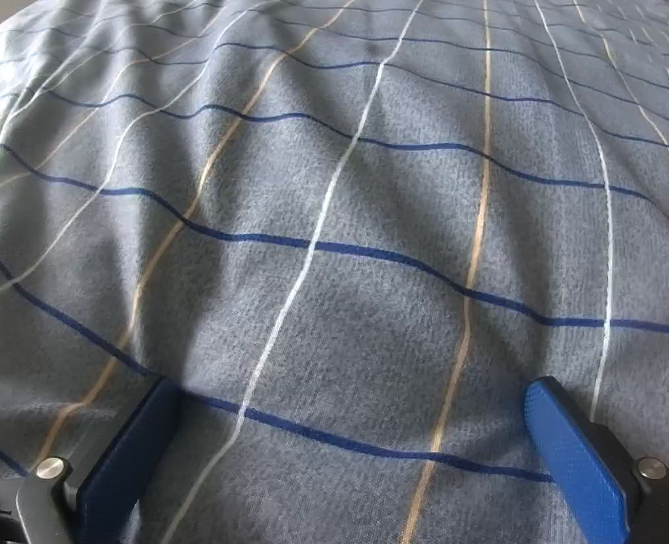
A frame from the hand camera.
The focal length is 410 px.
What distance is the screws at pixel (651, 467) from the camera at, in centimeters?

5.4 cm

What distance is the quilt at pixel (355, 237) from the camera at, in centimeters?

11.6 cm

What distance is the surface at (384, 188) from the camera at, in centimeters?

12.7 cm

What distance is the surface at (246, 108) from the camera at, in centimeters?

15.6 cm

What distance is the surface at (399, 357) from the camera at, in centimeters?

9.4 cm

What distance is the surface at (432, 378) from the camera at, in centimeters?

9.1 cm

How far from the camera would you say the surface at (495, 130) is, in centimeters?

14.0 cm

